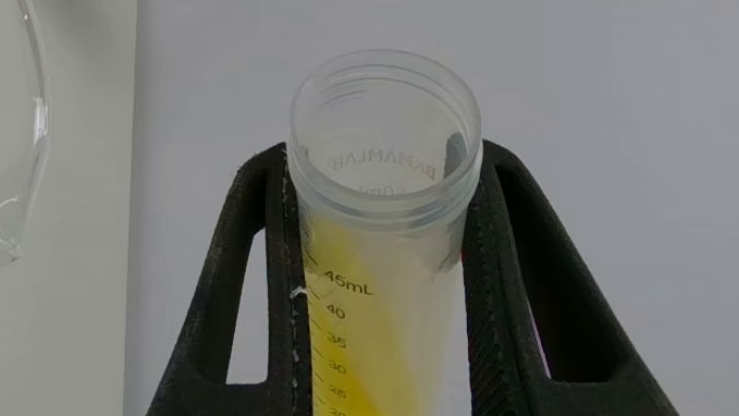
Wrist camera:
More than 61cm between the camera and point 711,63?
No.
Is point 350,398 or is point 661,273 the farther one from the camera? Answer in a sentence.
Point 661,273, it's more distant.
Point 425,333 — depth? Tell me briefly.
Estimated at 12.9cm.
how much behind point 388,269 is point 633,256
Tell me briefly.
Around 23.3cm, I think.
I want to know how far point 677,166 is from the camera. Answer in a sentence.
The camera is 35.5cm from point 677,166.
